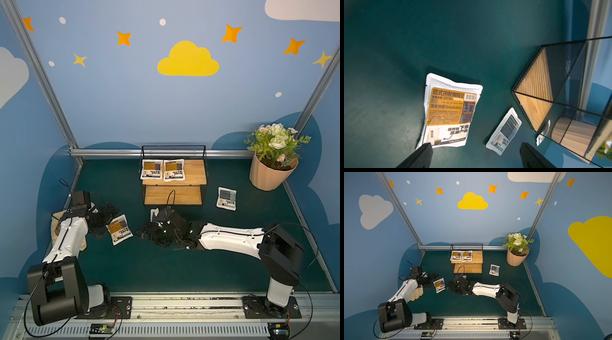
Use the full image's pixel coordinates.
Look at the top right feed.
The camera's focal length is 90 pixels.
1. How far across, left or right, is the whole grey-blue pouch @ (504, 131) from the jaws (centimeters)? No need to be exact. Use a full sentence.
For the fingers to line up with the whole grey-blue pouch @ (504, 131), the hand should shift 8 centimetres right.
